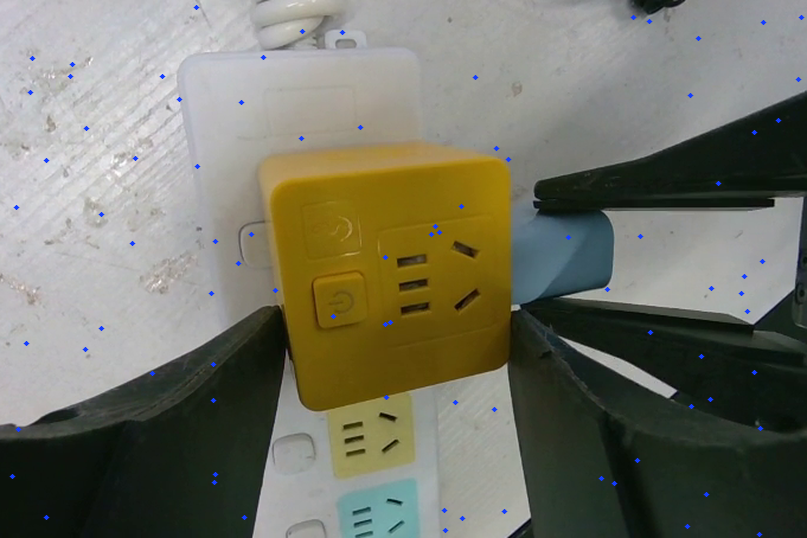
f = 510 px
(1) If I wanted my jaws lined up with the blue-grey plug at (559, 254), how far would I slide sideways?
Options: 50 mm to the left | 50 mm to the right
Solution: 50 mm to the right
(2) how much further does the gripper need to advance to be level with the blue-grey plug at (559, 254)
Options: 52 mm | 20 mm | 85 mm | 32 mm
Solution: 20 mm
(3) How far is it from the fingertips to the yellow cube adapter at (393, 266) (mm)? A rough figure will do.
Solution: 28 mm.
